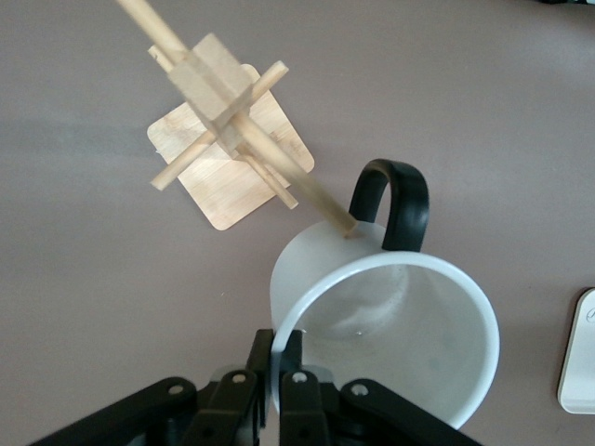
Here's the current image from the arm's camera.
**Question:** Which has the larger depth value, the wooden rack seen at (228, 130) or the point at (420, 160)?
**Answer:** The point at (420, 160)

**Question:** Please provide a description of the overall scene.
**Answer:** A black gripper is positioned at the rim of a white mug with a black handle, above a plain greyish surface. A wooden stand with a square base and protruding pegs is located beside the mug. Part of a white object with rounded corners is visible at the right edge.

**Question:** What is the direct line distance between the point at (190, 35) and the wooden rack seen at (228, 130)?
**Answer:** 35.3 cm

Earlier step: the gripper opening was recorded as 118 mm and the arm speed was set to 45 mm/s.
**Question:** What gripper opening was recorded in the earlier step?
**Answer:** The recorded gripper opening was 118 mm.

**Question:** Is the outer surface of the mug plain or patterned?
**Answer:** The visible outer surface of the mug is plain, without any printed pattern.

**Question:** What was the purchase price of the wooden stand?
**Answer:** The photo cannot show its price.

